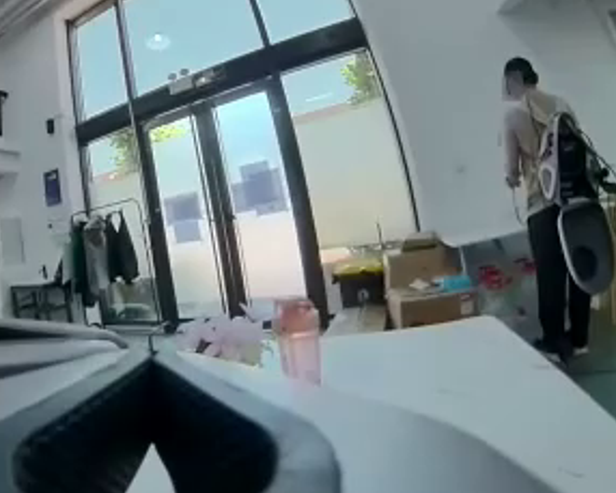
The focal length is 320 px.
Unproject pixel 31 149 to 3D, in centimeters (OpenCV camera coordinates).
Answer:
(-318.5, -112.5, 277.8)

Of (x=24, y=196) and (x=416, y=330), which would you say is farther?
(x=24, y=196)

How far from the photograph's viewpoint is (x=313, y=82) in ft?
9.315

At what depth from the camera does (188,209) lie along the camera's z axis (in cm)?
305.1

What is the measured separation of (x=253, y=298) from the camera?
314.5cm

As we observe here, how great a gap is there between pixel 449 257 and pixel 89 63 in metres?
4.163

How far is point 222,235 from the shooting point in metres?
3.054

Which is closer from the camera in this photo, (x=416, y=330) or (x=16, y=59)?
(x=416, y=330)

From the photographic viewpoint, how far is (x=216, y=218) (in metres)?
3.035

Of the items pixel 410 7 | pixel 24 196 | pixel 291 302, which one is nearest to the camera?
pixel 291 302

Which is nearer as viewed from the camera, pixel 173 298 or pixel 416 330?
pixel 416 330

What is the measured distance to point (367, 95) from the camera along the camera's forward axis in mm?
2819

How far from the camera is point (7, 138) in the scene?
109.21 inches

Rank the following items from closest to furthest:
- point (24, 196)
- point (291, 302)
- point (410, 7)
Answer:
point (291, 302)
point (410, 7)
point (24, 196)

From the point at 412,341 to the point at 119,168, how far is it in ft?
10.838

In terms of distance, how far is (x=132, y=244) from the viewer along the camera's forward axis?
9.204ft

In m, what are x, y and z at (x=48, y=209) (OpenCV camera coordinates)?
(-2.849, -0.350, 2.848)

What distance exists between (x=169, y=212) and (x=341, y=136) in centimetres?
179.9

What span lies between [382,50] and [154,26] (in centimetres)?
240.4

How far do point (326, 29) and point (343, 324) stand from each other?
2.461m

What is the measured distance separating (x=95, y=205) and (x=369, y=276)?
2884 millimetres

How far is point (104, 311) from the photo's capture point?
3190mm

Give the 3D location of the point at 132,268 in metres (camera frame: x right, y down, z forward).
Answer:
(-1.576, 0.242, 2.727)
